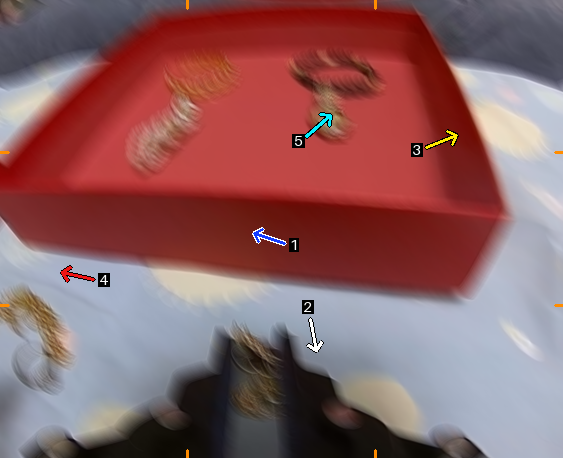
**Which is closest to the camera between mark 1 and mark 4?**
mark 1

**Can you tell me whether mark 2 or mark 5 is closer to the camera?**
mark 2

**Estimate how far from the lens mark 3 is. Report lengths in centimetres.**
16.9 cm

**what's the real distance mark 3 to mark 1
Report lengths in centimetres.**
11.4 cm

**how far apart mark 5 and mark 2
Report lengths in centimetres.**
14.6 cm

